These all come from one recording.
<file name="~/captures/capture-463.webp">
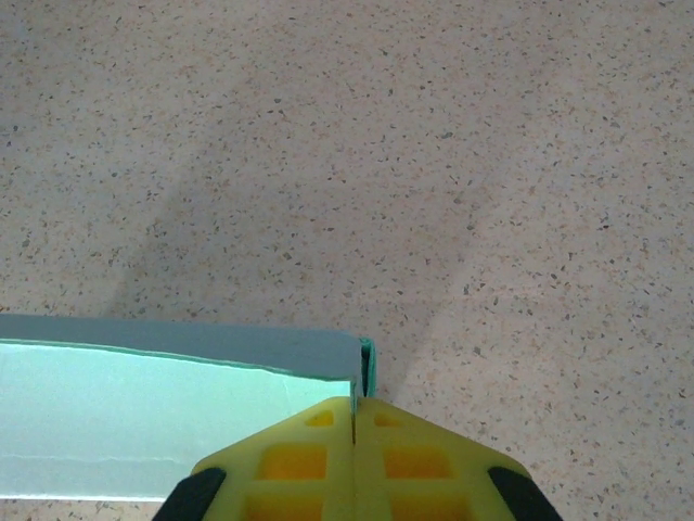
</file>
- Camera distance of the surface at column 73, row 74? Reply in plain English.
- The surface at column 73, row 74 sits about 28.4 cm away.
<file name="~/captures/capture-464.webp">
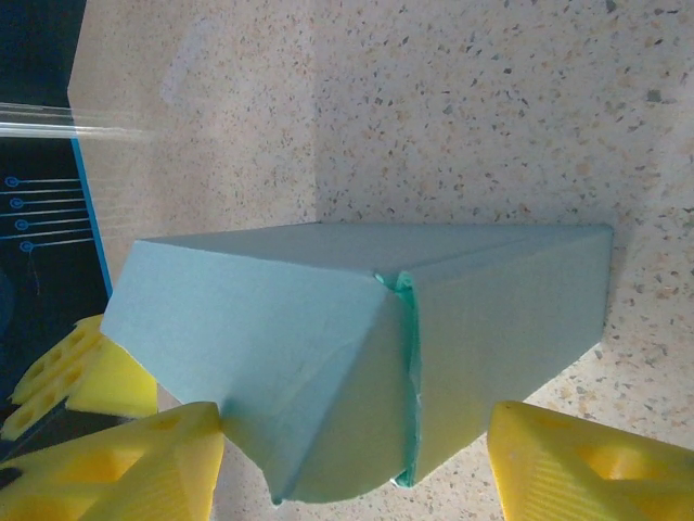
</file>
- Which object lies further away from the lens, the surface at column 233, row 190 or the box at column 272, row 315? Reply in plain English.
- That's the surface at column 233, row 190.
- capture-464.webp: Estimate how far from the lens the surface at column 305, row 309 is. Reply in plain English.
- 8.6 cm from the camera.
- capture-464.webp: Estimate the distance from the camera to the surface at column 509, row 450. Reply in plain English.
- Approximately 8.3 cm.
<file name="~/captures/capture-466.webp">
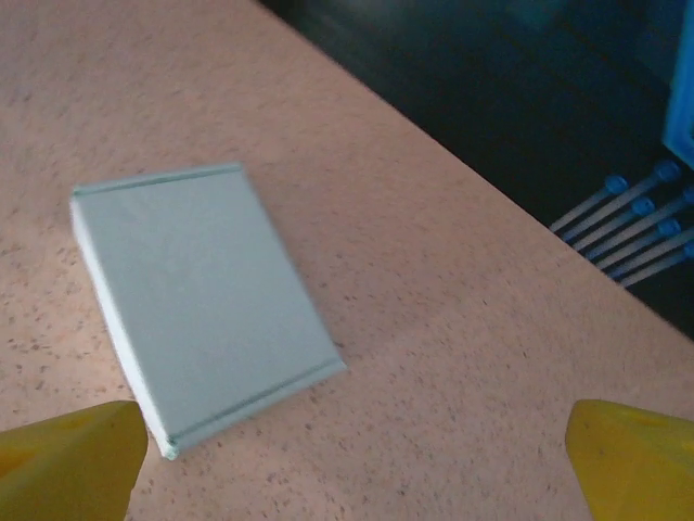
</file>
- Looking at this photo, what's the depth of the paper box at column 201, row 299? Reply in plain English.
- About 23.1 cm.
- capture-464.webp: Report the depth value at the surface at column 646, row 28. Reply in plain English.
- Its depth is about 12.2 cm.
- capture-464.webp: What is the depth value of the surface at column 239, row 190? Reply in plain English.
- 31.4 cm, roughly.
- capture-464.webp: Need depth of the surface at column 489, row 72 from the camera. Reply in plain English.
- The depth is 15.9 cm.
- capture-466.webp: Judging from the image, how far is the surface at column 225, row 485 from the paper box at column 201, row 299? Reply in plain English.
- My estimate is 10.3 cm.
